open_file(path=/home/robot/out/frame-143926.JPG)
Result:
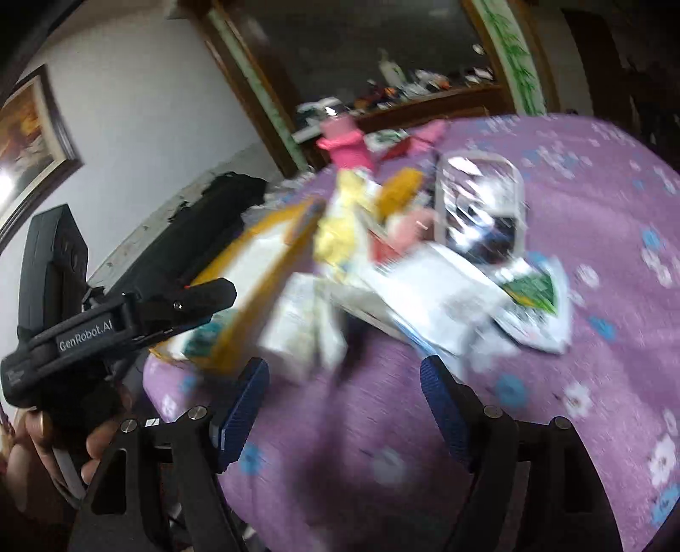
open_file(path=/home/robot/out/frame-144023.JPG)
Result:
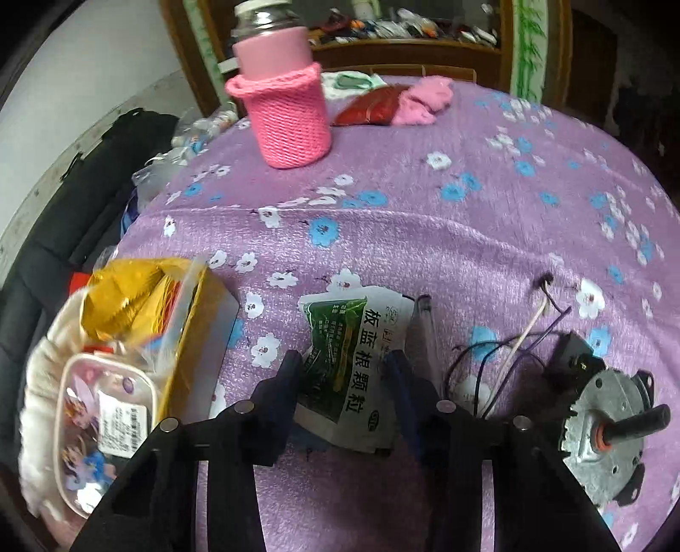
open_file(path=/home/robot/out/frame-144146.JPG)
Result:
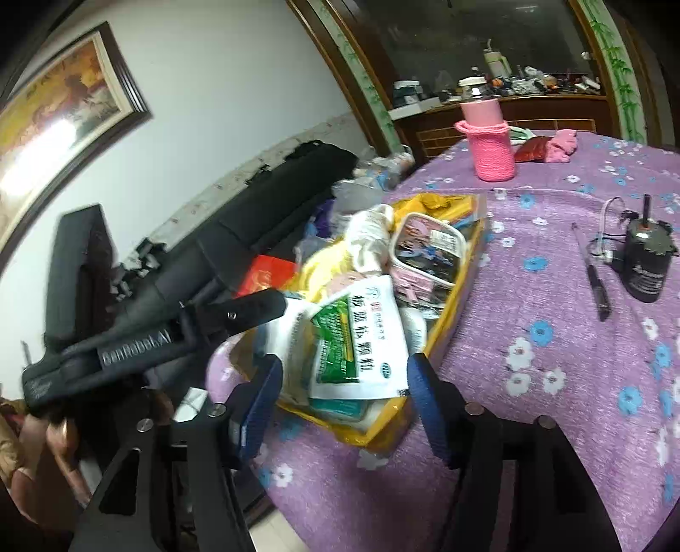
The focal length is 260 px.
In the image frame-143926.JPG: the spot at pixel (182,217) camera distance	1.178 m
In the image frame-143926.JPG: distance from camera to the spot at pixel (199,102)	1.189 m
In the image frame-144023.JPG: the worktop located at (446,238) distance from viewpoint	0.146 m
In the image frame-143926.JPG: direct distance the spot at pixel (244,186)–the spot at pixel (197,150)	0.438 m
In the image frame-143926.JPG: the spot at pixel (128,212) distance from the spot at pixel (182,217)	0.344 m
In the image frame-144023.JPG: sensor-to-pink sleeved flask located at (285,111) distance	0.185 m
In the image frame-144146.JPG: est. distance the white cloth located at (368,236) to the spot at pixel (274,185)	1.125 m
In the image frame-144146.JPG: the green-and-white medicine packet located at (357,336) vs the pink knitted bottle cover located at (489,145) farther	the pink knitted bottle cover
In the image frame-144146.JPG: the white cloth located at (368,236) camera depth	0.211 m
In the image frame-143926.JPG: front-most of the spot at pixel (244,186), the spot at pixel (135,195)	the spot at pixel (135,195)
